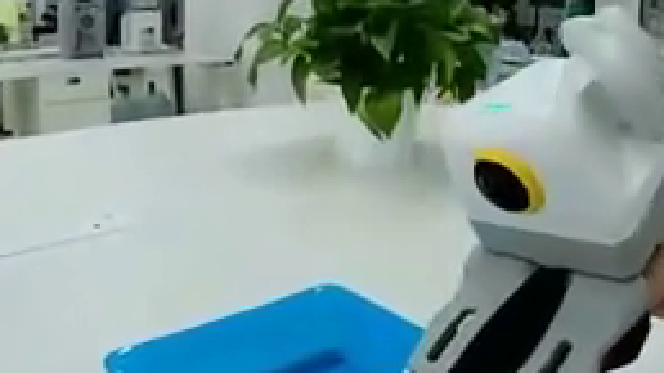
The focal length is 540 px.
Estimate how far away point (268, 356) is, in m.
0.331
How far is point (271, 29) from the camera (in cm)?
83.2
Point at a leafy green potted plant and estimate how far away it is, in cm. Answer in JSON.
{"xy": [395, 42], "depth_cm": 72.5}
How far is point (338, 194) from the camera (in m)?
0.714
